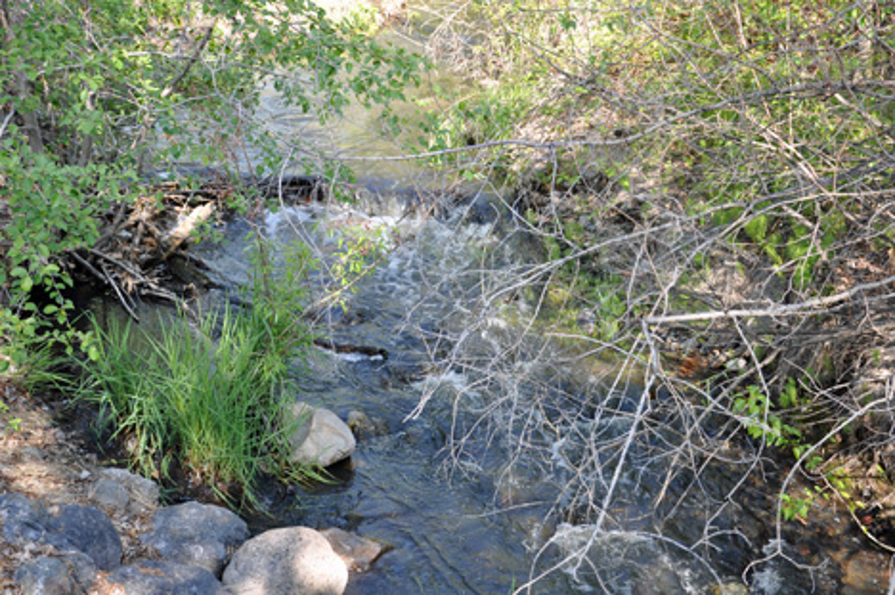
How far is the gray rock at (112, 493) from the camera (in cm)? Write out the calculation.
Opposite edges: (91, 487), (128, 503)
Real span ≈ 22.2 cm
Apparent span = √((128 − 91)² + (503 − 487)²) = 40 px
Focal length ≈ 730 px
Depth = focal length × real span / apparent span = 730 × 22.2 / 40 = 405.1 cm
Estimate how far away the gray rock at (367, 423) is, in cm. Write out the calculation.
Opposite edges: (346, 417), (387, 433)
Real span ≈ 33.2 cm
Apparent span = √((387 − 346)² + (433 − 417)²) = 44 px
Depth = focal length × real span / apparent span = 730 × 33.2 / 44 = 550.8 cm
